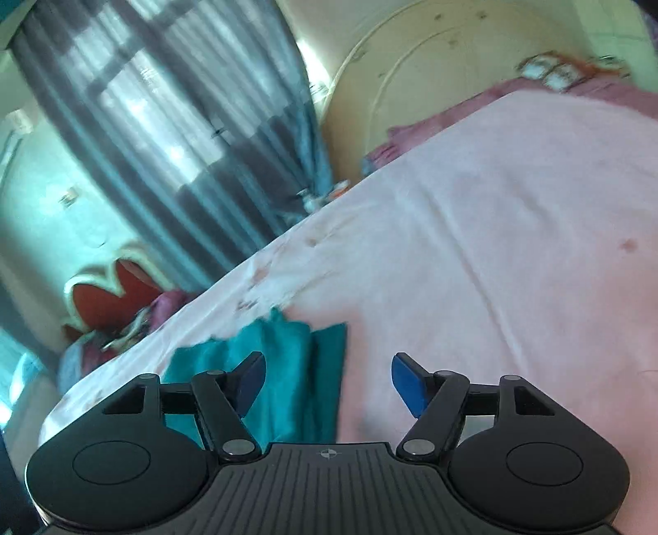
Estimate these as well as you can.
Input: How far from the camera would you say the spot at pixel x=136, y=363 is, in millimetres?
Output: 566 mm
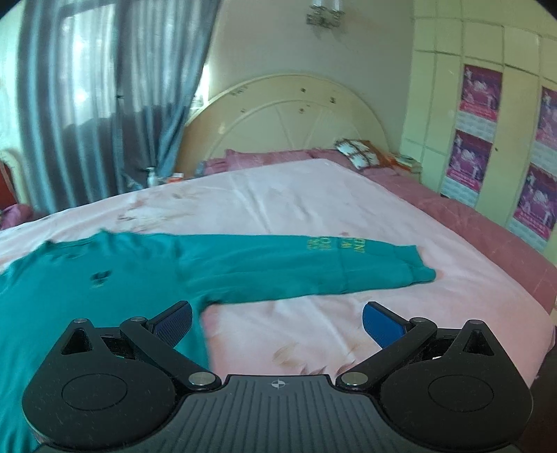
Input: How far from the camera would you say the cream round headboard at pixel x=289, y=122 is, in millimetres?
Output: 1660 mm
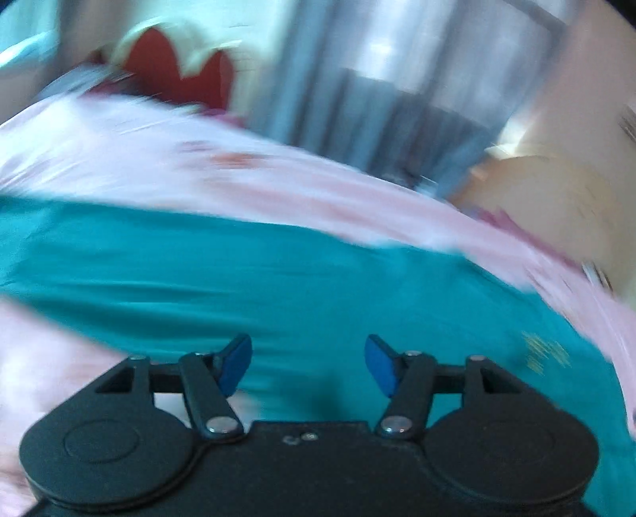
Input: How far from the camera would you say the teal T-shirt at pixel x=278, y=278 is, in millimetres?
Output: 224 mm
